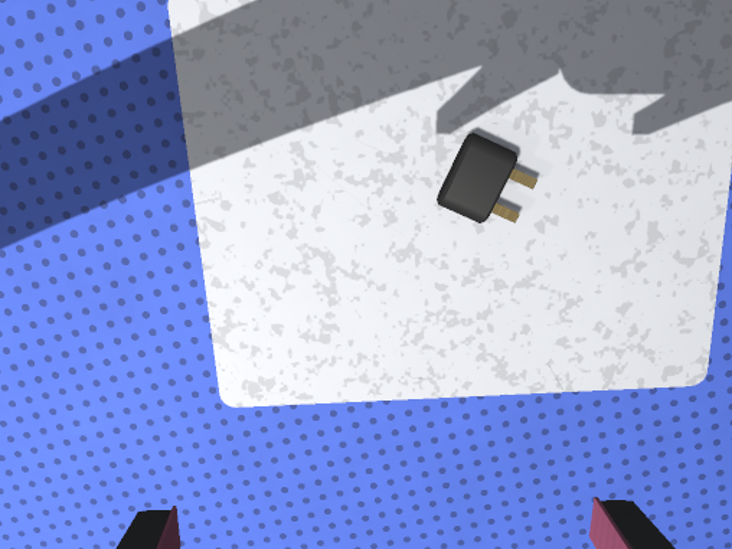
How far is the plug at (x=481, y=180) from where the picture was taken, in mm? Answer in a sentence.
Looking through the camera, the plug at (x=481, y=180) is about 362 millimeters away.
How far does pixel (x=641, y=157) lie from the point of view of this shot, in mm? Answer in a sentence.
The distance between the lens and pixel (x=641, y=157) is 376 millimeters.
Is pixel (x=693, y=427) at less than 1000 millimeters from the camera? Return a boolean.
true
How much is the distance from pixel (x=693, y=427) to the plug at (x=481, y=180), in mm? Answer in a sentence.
The direct distance between pixel (x=693, y=427) and the plug at (x=481, y=180) works out to 232 millimeters.
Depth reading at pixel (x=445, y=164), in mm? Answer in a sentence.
Looking through the camera, pixel (x=445, y=164) is about 376 millimeters away.
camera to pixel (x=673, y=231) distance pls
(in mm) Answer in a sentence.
Looking through the camera, pixel (x=673, y=231) is about 388 millimeters away.
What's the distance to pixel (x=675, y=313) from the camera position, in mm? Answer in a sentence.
The camera is separated from pixel (x=675, y=313) by 402 millimeters.
